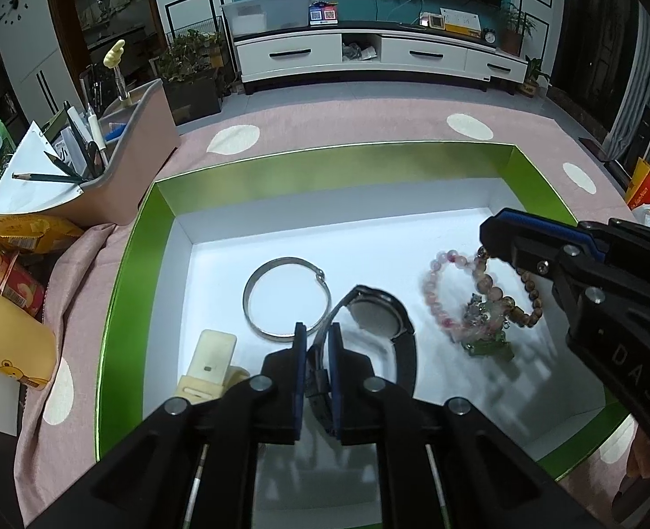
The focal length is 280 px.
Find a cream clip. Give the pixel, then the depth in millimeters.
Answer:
(210, 361), 108 millimeters

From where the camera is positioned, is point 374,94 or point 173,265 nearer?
point 173,265

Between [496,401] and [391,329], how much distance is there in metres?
0.092

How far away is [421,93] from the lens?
1.350 m

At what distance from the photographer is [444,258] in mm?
196

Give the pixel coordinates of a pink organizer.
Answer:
(135, 154)

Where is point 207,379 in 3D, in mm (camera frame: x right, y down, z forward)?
(-49, 49, 102)

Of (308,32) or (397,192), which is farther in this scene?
(308,32)

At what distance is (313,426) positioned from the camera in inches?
5.41

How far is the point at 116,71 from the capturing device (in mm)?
160

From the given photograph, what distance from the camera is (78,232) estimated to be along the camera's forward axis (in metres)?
0.223

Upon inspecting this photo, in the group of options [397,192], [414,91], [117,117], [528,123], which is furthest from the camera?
[414,91]

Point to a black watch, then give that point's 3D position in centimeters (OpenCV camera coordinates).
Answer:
[378, 316], at (2.7, 2.6, 13.7)

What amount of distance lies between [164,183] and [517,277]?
0.269 metres

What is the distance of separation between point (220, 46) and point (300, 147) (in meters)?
1.622

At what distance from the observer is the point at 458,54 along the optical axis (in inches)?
48.25

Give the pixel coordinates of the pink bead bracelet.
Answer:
(434, 289)

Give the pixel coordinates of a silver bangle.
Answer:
(286,300)

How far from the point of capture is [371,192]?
0.634 ft

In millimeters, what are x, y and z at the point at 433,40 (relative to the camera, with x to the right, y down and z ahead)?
(672, -1343, 1166)

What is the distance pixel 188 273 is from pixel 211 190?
7.0 cm

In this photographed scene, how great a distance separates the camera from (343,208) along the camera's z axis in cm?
20.3

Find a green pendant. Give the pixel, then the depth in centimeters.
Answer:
(488, 350), 15.2 centimeters
